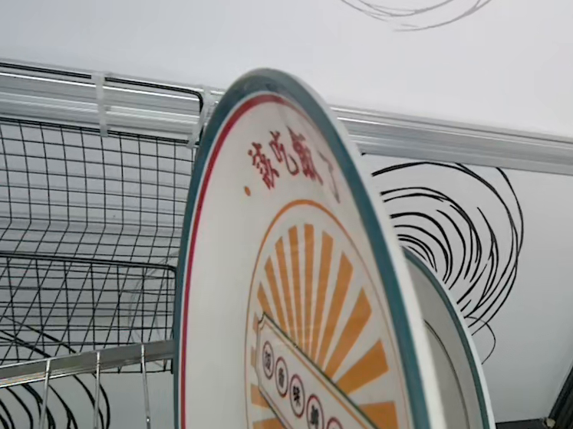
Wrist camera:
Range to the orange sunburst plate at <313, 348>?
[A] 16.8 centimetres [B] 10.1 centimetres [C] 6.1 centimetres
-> A
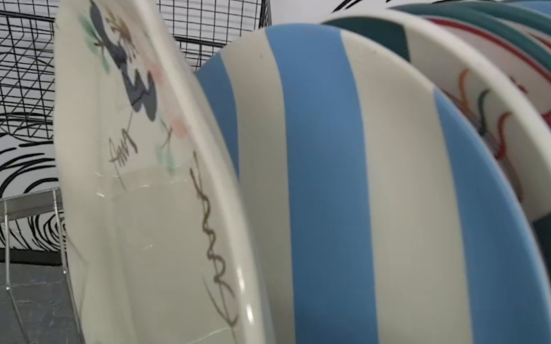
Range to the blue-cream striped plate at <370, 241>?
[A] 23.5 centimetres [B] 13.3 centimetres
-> B
